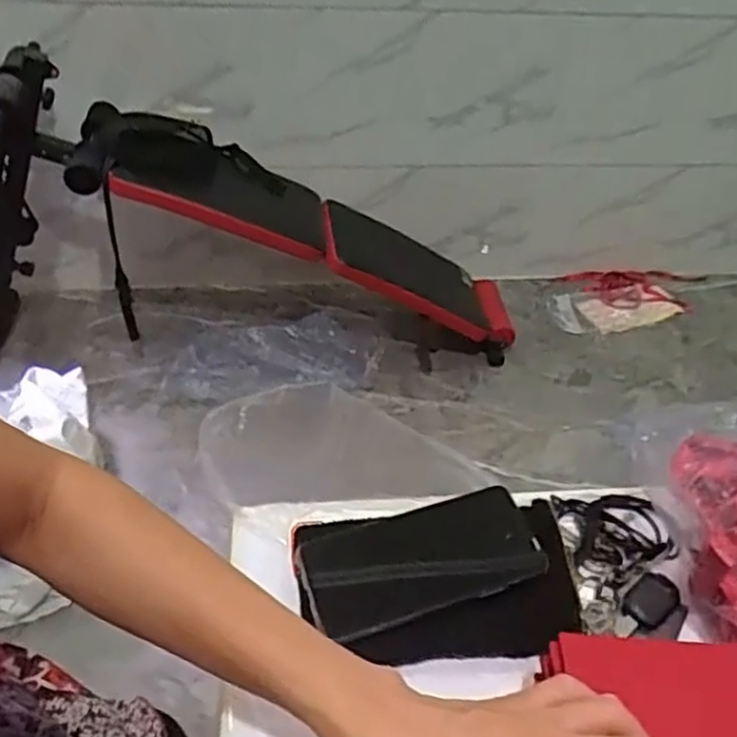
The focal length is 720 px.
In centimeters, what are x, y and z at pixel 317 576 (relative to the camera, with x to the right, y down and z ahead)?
(-3.6, 14.6, 50.5)

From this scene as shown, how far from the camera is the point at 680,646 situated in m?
0.417

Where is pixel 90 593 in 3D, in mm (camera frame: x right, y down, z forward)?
(-147, 119, 382)

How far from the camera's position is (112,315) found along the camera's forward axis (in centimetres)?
191.2

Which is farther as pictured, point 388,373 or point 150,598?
point 388,373

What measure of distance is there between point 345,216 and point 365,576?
1.512 metres

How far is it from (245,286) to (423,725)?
176.3 cm

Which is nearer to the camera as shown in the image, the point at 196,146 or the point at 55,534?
the point at 55,534

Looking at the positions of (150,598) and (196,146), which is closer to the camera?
(150,598)

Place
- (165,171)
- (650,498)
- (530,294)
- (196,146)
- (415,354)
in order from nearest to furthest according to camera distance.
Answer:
(650,498)
(165,171)
(196,146)
(415,354)
(530,294)

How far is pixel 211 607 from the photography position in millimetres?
363

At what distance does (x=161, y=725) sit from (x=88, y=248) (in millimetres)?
1624

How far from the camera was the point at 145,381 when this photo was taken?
1831mm

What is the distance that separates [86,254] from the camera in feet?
6.382

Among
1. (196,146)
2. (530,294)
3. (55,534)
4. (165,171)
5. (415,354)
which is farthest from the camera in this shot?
(530,294)

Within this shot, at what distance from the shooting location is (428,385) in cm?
183.4

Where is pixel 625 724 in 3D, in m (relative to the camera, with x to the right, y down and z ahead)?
(0.125, 0.173, 0.353)

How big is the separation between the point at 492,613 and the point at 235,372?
4.467 ft

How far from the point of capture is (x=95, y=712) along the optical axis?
0.532 metres

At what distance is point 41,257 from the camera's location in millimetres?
1974

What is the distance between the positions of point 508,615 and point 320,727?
0.190 m

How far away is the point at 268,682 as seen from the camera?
351 mm

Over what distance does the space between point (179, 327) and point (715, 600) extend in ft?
5.363
